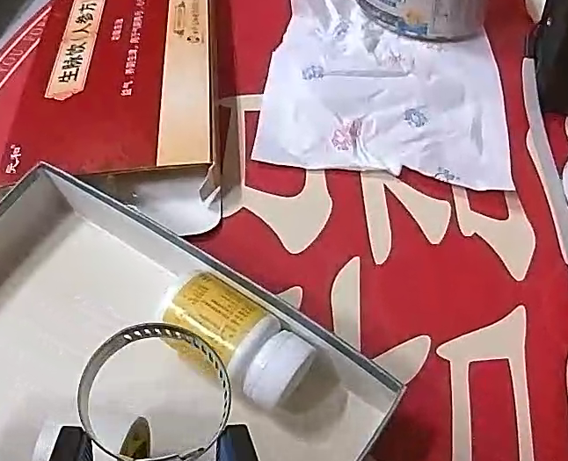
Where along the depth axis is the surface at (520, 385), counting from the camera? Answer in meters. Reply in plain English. The surface at (520, 385) sits about 0.229 meters away.
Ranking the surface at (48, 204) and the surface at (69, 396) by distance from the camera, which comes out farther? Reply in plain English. It's the surface at (48, 204).
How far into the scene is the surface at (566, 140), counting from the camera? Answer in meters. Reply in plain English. The surface at (566, 140) sits about 0.311 meters away.
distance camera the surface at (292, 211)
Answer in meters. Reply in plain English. Looks like 0.282 meters.
